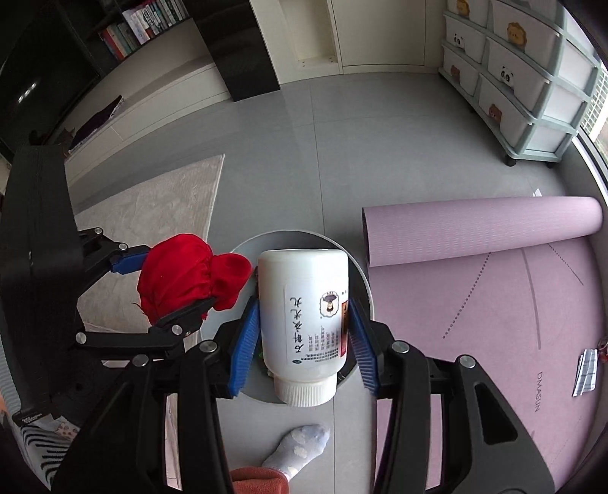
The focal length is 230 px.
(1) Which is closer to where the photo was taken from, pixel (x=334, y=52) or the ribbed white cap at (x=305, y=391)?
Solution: ribbed white cap at (x=305, y=391)
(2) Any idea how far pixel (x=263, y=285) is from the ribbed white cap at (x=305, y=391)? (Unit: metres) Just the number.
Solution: 0.056
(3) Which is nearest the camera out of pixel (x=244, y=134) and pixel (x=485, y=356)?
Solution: pixel (x=485, y=356)
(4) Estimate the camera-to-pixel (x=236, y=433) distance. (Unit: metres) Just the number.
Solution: 0.431
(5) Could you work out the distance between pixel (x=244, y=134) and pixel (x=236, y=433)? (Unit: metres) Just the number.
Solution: 1.032
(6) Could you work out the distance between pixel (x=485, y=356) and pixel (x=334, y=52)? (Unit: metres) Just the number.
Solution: 1.418
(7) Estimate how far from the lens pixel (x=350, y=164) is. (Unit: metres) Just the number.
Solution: 0.684
